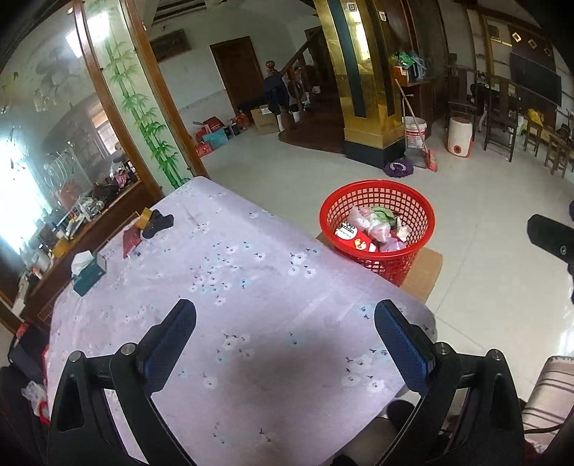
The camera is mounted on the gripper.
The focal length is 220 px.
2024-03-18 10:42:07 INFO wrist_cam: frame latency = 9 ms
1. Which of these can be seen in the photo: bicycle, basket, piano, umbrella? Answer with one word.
Basket
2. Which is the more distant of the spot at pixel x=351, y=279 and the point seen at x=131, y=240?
the point seen at x=131, y=240
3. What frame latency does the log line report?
The log line reports a frame latency of 9 ms.
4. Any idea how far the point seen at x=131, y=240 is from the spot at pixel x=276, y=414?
64.4cm
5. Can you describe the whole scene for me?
A robot's or gripper's black fingers reach over a long table with a pale, flower-patterned cover in a large room with a light tiled floor. A round container holding some packaged items sits by the table's far end. Wooden stairs, a doorway, chairs and a green bamboo design can be seen around the room.
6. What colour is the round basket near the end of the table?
Bright red
